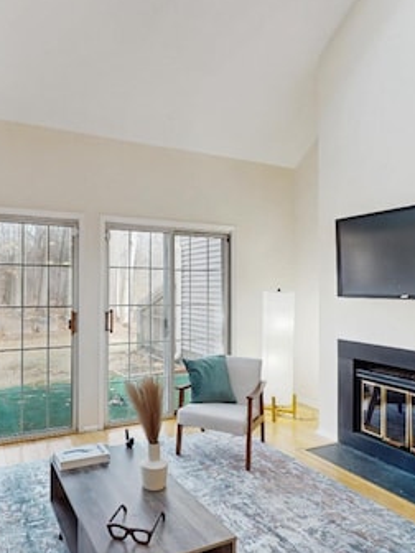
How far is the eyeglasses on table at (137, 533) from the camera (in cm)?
169.2
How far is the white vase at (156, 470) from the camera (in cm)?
209.6
